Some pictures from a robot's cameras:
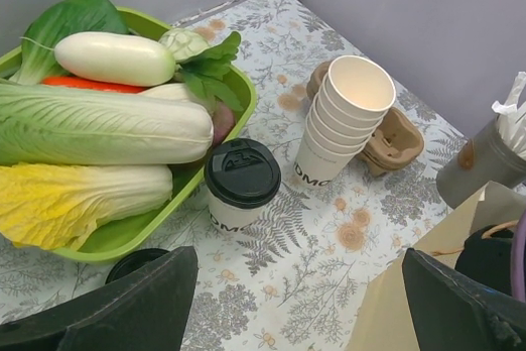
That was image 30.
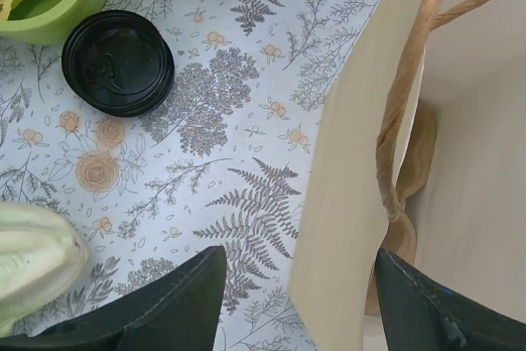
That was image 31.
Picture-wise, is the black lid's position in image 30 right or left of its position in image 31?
right
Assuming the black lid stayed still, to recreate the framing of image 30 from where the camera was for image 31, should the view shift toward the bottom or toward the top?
toward the top
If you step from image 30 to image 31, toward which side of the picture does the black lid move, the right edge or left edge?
left edge
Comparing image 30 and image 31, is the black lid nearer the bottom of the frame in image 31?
no
